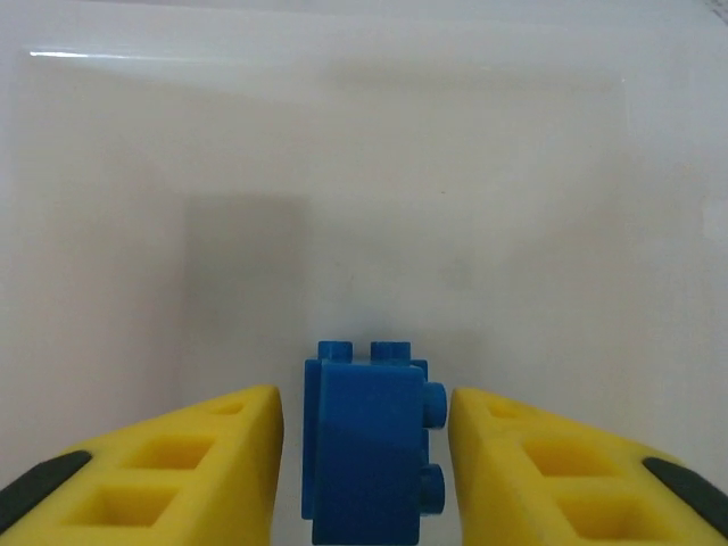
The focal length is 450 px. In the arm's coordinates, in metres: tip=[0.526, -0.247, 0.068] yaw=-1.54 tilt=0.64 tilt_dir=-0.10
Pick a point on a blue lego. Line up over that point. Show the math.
Blue lego: pixel (366, 449)
Going straight down, the gripper lands at: (366, 409)
Offset right in the image ≈ -0.001 m
Offset up in the image ≈ -0.005 m
Image right, in the arm's axes = (cos(yaw), sin(yaw)) = (cos(-1.54), sin(-1.54)) = (0.031, -1.000)
Image up, in the arm's axes = (-sin(yaw), cos(yaw)) = (1.000, 0.031)
Move = offset right · image right + offset up · image up = -0.001 · (0.031, -1.000) + (-0.005) · (1.000, 0.031) = (-0.005, 0.001) m
New position = tip + move = (0.526, -0.247) + (-0.005, 0.001) = (0.521, -0.246) m
Distance to move = √((-0.005)² + 0.001²) = 0.005 m
Already lined up (within 0.02 m)? 0.005 < 0.02, so yes
